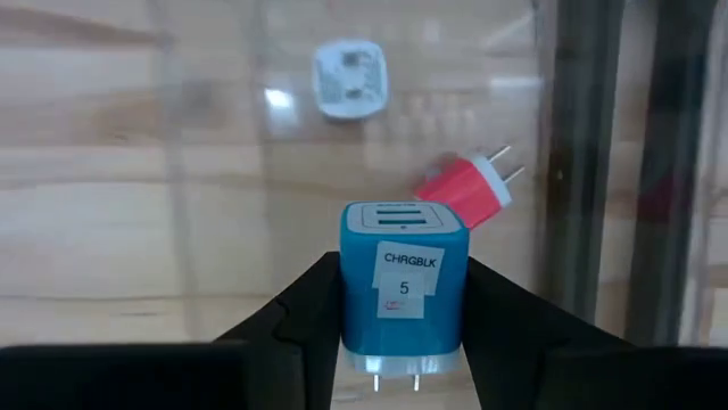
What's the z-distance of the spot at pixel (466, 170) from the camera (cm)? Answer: 16.4 cm
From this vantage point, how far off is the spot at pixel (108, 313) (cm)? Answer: 19.3 cm
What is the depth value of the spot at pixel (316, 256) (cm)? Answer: 19.6 cm
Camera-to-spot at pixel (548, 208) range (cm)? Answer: 20.2 cm
